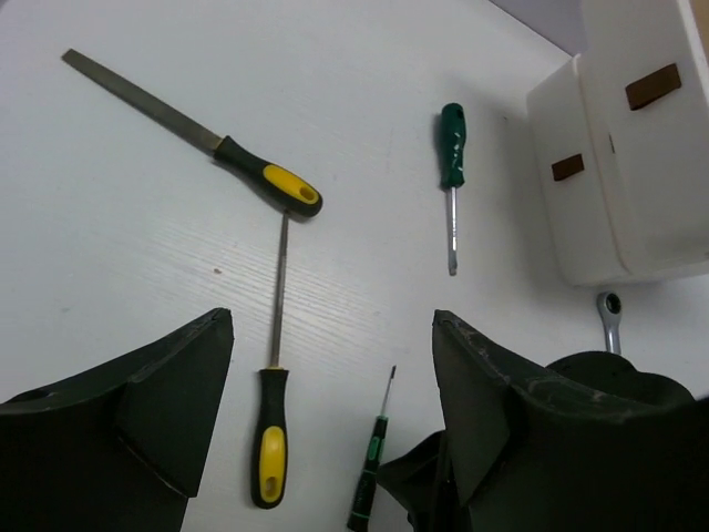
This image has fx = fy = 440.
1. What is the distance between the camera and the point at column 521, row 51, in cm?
59.0 centimeters
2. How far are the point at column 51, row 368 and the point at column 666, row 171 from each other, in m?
0.502 meters
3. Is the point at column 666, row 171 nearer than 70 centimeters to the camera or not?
yes
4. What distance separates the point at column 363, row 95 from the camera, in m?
0.481 meters
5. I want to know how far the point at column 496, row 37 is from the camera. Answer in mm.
578 millimeters
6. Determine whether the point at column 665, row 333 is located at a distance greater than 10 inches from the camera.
yes
